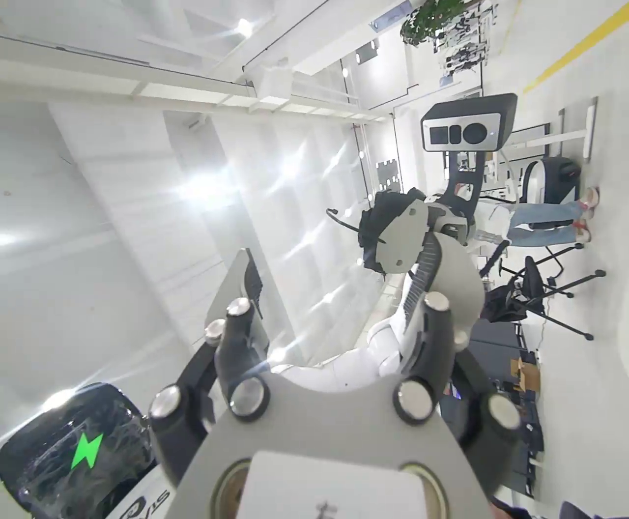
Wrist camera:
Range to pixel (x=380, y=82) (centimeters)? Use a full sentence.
Measured from the camera, pixel (x=380, y=82) is 640.5 cm away.

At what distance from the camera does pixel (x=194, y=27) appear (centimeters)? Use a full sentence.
Pixel (x=194, y=27) appears at a camera distance of 383.9 cm.

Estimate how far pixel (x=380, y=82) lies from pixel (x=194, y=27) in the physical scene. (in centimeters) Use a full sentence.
Measured point to point, pixel (x=194, y=27) and pixel (x=380, y=82) are 468.6 cm apart.

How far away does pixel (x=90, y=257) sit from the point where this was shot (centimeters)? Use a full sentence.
Relative to the camera, pixel (x=90, y=257) sits at a depth of 321.7 cm.

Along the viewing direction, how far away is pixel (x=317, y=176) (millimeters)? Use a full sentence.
In this image, the depth of pixel (x=317, y=176) is roughly 5838 mm.

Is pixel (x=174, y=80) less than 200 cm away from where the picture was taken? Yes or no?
no

